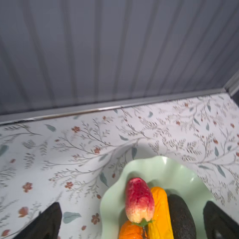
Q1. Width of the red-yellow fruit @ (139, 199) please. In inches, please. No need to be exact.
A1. approximately 2 inches

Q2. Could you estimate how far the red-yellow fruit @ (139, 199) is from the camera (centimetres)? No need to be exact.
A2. approximately 24 centimetres

